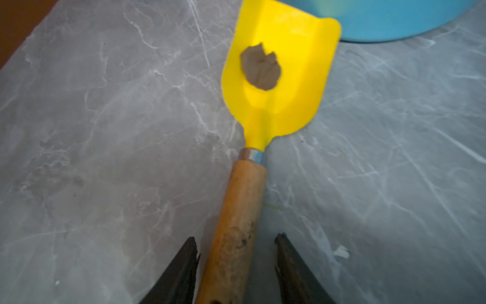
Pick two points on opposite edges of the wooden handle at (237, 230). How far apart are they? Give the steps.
Actual size ≈ 2.2 cm
Edges: (216, 224), (255, 235)
Size in the image = √((255 - 216)² + (235 - 224)²) = 41 px
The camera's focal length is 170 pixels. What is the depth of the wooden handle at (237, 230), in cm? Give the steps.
Depth = focal length × actual size / size in the image = 170 × 2.2 / 41 = 9.1 cm
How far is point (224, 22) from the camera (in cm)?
17.2
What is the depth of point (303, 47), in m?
0.122
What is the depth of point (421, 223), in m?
0.094
